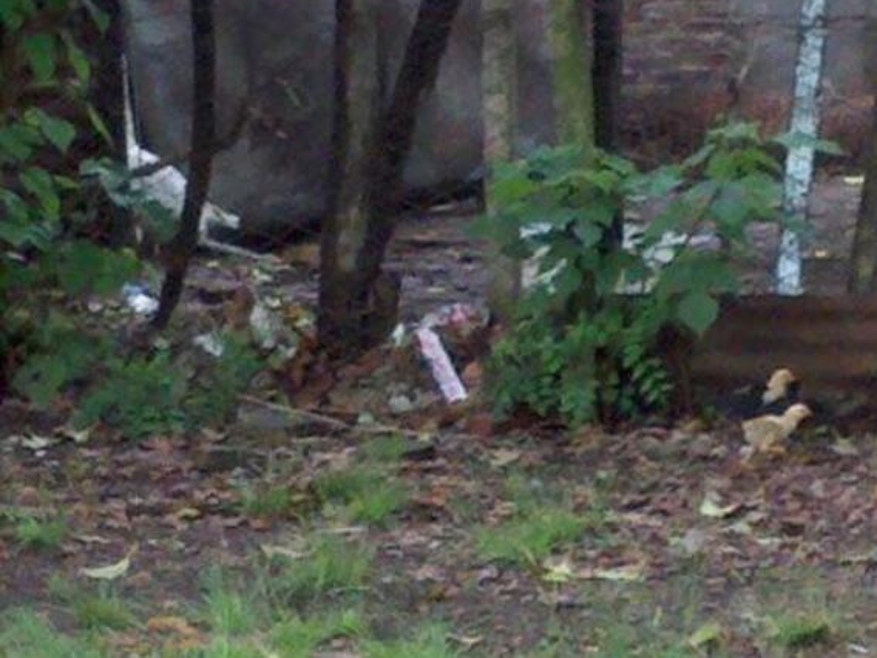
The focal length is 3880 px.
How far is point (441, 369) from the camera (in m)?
13.047
